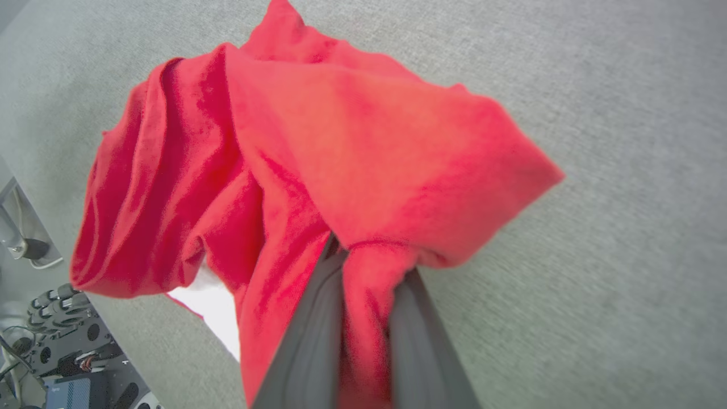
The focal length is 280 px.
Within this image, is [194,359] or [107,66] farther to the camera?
[107,66]

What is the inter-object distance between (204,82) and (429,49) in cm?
12.9

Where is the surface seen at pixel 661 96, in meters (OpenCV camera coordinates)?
(0.158, -0.054, 0.137)

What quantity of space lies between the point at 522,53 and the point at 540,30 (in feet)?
0.070

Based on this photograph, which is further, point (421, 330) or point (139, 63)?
point (139, 63)

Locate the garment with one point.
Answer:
(341,170)

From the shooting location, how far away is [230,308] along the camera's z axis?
0.138m

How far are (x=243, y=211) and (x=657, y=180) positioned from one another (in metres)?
0.193

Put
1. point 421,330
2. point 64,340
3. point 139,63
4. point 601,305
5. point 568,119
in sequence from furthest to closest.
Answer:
point 64,340
point 139,63
point 568,119
point 601,305
point 421,330

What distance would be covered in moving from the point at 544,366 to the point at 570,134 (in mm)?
111

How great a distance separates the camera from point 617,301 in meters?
0.115

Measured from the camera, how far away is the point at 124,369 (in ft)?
1.345

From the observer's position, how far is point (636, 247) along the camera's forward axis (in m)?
0.119

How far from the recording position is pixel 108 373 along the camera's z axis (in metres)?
0.414

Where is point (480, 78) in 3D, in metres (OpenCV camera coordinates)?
(0.068, -0.069, 0.158)

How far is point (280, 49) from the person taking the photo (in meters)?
0.146

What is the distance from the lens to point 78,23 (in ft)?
0.896

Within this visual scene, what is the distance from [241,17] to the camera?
8.44 inches
